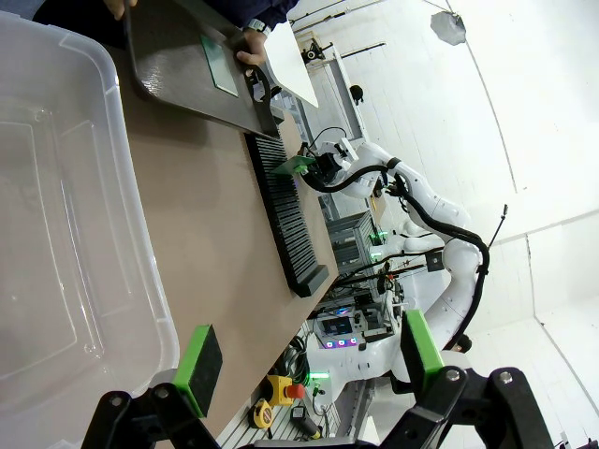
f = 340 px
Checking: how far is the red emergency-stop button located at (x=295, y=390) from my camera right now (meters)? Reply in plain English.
The distance between the lens and the red emergency-stop button located at (x=295, y=390) is 0.79 meters.
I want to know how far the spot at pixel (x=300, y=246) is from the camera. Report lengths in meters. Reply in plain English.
In camera coordinates, the spot at pixel (x=300, y=246) has a depth of 0.86 meters.
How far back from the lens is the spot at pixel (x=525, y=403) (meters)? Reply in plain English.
Seen from the camera, the spot at pixel (x=525, y=403) lies at a depth of 0.07 meters.
